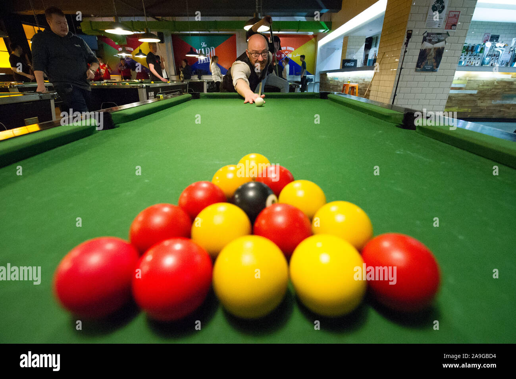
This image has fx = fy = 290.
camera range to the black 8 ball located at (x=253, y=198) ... 0.282m
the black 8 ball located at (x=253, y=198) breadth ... 0.044m
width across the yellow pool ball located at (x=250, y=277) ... 0.053m
